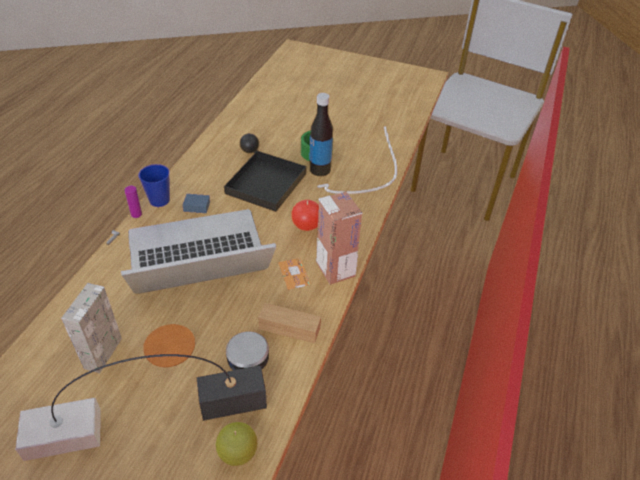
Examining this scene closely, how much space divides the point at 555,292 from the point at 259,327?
1.67 m

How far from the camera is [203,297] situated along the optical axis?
1305mm

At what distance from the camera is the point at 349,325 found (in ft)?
7.64

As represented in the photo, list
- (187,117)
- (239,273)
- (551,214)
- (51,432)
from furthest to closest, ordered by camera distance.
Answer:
1. (187,117)
2. (551,214)
3. (239,273)
4. (51,432)

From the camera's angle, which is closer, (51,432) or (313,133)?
(51,432)

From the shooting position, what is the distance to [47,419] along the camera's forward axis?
3.413 feet

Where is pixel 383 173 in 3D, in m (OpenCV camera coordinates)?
(0.175, -0.183, 1.636)

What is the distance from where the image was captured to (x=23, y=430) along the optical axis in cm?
102.4

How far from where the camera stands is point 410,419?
205.0 cm

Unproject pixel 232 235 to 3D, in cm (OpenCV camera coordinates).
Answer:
(-21.0, -1.1, 142.7)

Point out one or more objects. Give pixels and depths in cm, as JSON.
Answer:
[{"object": "bottle", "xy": [321, 138], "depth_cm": 152.9}]

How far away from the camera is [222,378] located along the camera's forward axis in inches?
42.71

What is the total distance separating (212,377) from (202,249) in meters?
0.39

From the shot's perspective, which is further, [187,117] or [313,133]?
[187,117]

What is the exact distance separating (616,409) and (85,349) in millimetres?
1834

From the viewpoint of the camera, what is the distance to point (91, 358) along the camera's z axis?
1.13 metres

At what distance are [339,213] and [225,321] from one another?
33.4 centimetres

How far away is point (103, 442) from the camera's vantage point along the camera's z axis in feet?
3.48
